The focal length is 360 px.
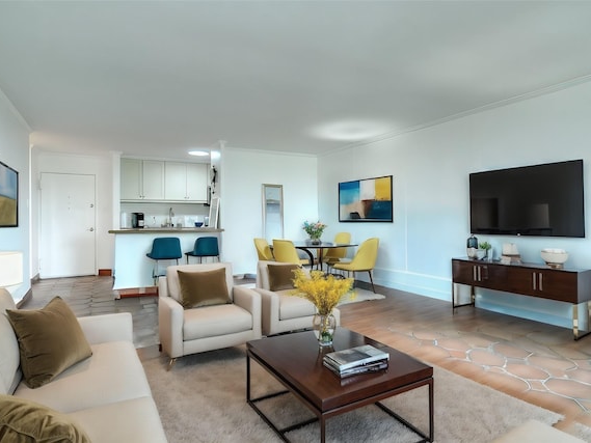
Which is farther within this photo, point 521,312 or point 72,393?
point 521,312

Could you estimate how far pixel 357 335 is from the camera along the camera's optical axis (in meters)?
2.55

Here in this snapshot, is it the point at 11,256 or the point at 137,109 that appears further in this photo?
the point at 137,109

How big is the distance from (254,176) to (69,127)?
3271mm

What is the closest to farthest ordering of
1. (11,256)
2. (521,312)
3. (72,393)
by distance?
1. (72,393)
2. (11,256)
3. (521,312)

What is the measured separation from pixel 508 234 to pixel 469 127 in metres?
1.54

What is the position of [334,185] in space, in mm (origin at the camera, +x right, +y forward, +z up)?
(818, 7493, 757)

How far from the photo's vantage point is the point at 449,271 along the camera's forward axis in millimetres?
5211

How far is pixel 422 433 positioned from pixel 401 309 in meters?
2.77

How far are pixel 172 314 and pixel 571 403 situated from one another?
2.85 meters

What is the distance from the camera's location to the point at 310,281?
2.26 meters

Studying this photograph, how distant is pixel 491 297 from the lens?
471cm

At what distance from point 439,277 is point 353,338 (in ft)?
11.0

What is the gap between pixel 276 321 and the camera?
3.38 meters

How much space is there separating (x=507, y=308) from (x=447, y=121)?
2.65 m

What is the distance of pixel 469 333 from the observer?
3777 millimetres

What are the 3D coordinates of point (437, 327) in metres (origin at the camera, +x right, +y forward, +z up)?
(1.57, 3.98, -1.17)

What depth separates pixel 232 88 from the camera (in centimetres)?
387

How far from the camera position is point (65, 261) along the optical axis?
7.49 m

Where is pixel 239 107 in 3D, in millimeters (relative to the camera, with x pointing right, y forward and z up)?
(-707, 4516, 1437)

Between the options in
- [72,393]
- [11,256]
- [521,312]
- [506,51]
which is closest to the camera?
[72,393]

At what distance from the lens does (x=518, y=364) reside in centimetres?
298

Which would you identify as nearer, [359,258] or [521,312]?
[521,312]
